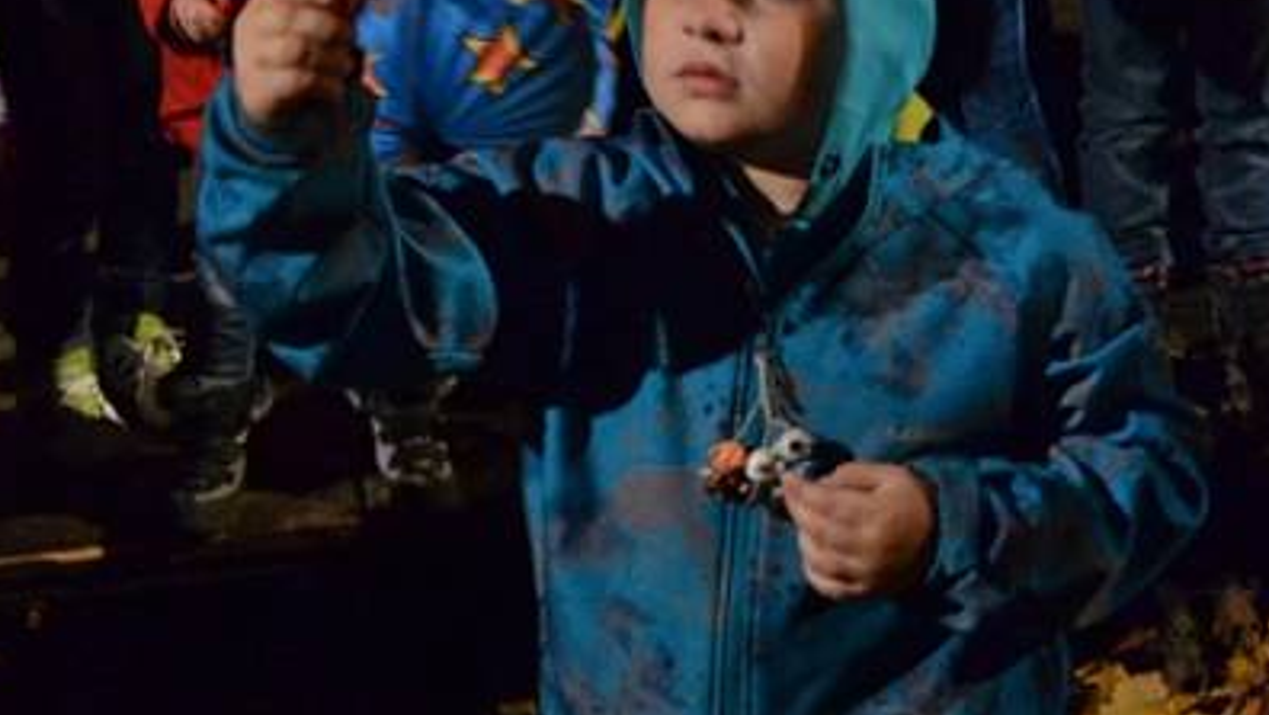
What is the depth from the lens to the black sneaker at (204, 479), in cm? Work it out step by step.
Edges: (219, 435), (197, 540)
Physical size across the line of sight: about 18.9 cm
Size in pixels = sqrt((219 - 197)^2 + (540 - 435)^2) = 107 px
Focal length: about 3040 px
Distance = focal length * physical size / size in pixels = 3040 * 18.9 / 107 = 537.0 cm
